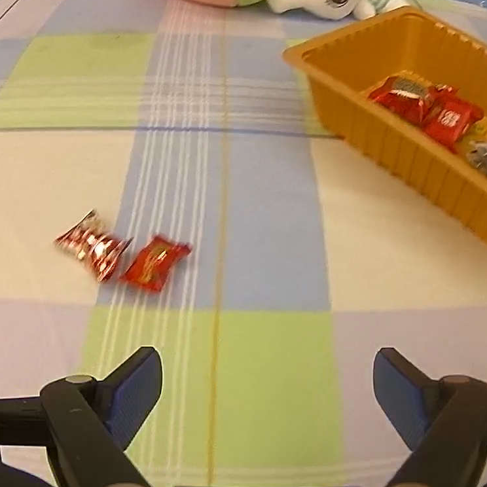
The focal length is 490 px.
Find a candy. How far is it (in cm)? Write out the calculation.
Position in the image: (151, 268)
Endpoints: (138, 286), (173, 241)
Size in pixels = sqrt((173 - 138)^2 + (286 - 241)^2) = 57 px
Real size ≈ 3.6 cm
Depth = focal length * real size / size in pixels = 490 * 3.6 / 57 = 30.9 cm
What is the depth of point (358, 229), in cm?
35.1
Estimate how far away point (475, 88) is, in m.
0.46
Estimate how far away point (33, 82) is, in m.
0.43
